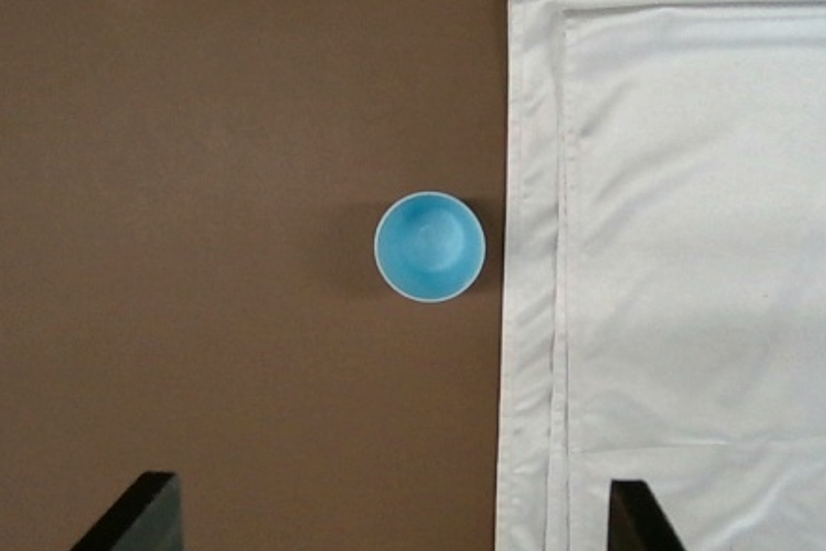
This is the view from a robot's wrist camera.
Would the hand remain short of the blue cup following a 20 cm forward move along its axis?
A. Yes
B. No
A

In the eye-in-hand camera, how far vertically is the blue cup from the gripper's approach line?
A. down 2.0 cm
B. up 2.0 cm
B

